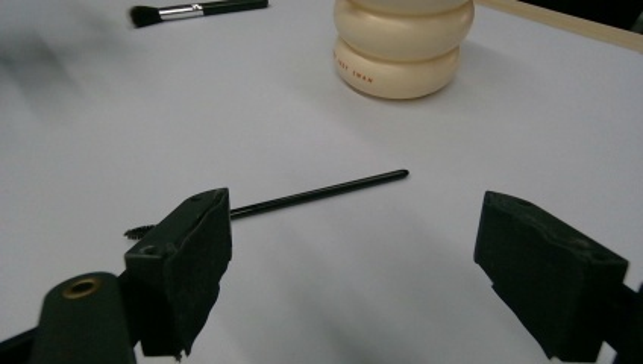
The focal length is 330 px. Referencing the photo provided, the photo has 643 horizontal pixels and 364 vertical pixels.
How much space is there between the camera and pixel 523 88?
10.46 inches

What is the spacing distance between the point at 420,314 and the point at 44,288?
0.194m

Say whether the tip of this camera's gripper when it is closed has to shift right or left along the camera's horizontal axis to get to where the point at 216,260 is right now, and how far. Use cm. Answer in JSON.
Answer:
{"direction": "left", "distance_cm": 3.5}

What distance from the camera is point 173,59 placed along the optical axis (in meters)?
0.316

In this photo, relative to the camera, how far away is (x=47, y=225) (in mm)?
199

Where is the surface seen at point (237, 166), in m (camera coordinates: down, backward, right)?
(-0.011, -0.223, -0.056)

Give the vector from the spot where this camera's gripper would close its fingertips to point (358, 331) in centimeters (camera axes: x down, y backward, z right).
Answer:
(6.3, -4.0, 0.9)

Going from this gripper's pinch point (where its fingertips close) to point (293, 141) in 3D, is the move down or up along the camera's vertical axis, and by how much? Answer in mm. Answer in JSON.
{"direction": "up", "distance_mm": 35}

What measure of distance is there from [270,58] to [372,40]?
0.121 meters

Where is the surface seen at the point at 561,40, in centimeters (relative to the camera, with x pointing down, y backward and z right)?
(-13.7, -31.5, 23.2)

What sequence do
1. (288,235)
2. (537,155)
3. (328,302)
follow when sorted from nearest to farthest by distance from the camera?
(328,302), (288,235), (537,155)

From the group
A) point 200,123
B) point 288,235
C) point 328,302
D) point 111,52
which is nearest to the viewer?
point 328,302

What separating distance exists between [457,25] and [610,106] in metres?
0.141

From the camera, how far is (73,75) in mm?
306

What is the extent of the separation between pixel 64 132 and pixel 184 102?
0.303ft

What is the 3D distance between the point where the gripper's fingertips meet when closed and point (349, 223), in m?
0.079

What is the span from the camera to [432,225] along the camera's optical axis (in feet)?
0.612

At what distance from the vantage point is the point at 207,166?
0.224 meters

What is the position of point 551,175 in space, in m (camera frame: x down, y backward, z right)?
(-0.004, -0.206, 0.145)

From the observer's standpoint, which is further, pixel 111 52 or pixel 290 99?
pixel 111 52

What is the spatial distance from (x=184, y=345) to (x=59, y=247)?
0.171 meters

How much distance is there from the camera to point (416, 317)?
0.508ft

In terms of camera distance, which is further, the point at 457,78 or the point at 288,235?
the point at 457,78

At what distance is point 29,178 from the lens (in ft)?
0.738

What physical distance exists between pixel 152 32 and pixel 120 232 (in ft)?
0.849

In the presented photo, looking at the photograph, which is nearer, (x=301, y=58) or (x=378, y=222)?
(x=378, y=222)

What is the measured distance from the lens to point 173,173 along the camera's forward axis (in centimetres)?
22.1
